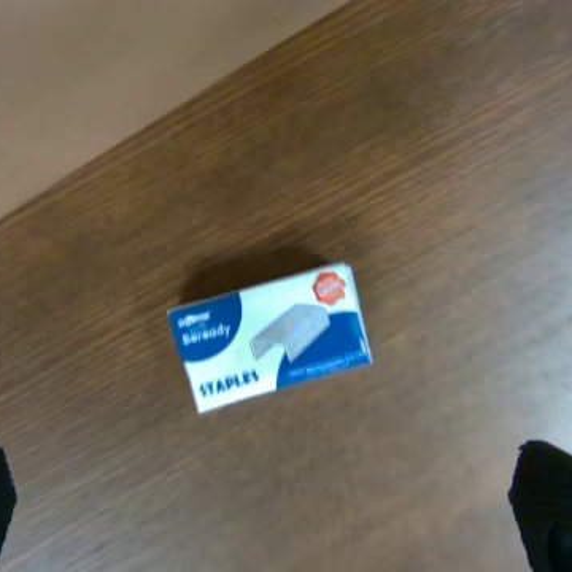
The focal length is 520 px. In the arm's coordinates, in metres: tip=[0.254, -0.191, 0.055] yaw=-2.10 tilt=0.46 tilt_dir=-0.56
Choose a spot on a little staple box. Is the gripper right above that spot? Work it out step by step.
Little staple box: pixel (272, 337)
Going straight down, the gripper lands at: (262, 395)
Gap right in the image ~ 0.002 m
Gap up in the image ~ 0.020 m
Image right, in the arm's axes = (cos(yaw), sin(yaw)) = (cos(-2.10), sin(-2.10)) = (-0.505, -0.863)
Image up, in the arm's axes = (-sin(yaw), cos(yaw)) = (0.863, -0.505)
Move = gap right * image right + gap up * image up = 0.002 * (-0.505, -0.863) + 0.020 * (0.863, -0.505) = (0.016, -0.012) m
Goal = tip + move = (0.254, -0.191) + (0.016, -0.012) = (0.270, -0.203) m
Distance to move = sqrt(0.016**2 + (-0.012)**2) = 0.02000 m
Lined up (within 0.02 m)? 0.02000 >= 0.02, so no
